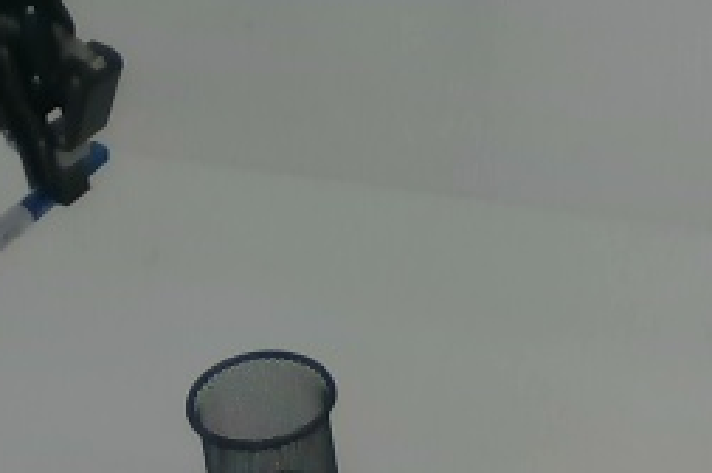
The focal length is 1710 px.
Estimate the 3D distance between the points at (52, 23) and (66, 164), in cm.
8.6
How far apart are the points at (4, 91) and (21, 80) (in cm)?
3.2
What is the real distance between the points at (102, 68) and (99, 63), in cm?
0.3
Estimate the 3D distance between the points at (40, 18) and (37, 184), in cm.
11.9
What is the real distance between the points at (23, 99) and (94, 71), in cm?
5.2
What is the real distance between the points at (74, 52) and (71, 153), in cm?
7.4
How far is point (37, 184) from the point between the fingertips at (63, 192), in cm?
1.5
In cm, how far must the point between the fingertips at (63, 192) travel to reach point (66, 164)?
3.5
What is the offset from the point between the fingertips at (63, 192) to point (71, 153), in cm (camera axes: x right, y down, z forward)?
0.8, -2.0, -3.1
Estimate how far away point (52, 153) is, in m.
0.909
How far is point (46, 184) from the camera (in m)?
0.942
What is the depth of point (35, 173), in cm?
93.4
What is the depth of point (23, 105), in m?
0.886
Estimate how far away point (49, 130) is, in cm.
89.4
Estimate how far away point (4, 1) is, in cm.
83.7
